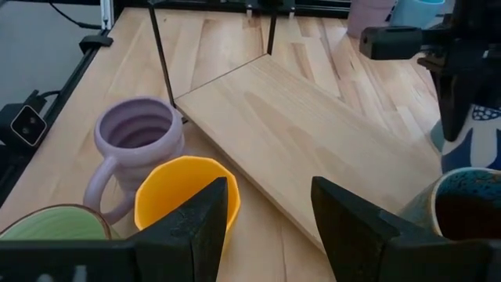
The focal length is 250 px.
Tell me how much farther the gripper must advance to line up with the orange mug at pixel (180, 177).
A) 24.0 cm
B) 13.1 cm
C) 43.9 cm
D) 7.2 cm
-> B)
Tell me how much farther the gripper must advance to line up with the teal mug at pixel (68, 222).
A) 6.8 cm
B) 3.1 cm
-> A)
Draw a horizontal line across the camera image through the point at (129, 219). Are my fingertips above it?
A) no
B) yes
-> B)
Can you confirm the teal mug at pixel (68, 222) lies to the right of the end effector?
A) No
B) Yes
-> A)
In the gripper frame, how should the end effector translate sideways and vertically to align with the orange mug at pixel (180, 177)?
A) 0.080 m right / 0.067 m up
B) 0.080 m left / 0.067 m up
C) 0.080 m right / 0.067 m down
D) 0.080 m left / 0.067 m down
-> D)
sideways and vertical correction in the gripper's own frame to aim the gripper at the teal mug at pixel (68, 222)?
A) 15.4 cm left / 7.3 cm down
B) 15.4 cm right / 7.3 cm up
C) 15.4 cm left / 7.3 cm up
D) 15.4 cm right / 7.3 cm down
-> A)
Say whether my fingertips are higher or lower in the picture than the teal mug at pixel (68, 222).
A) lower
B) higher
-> B)
